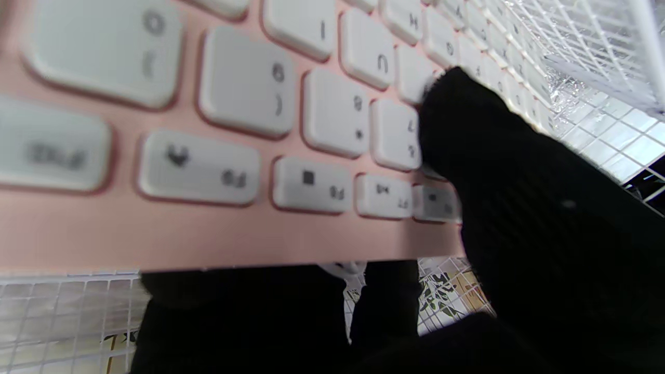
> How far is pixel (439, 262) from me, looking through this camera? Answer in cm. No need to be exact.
52 cm
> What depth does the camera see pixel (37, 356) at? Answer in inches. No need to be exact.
10 in
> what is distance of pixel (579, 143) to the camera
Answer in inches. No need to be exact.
14 in
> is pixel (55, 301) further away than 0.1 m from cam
Yes
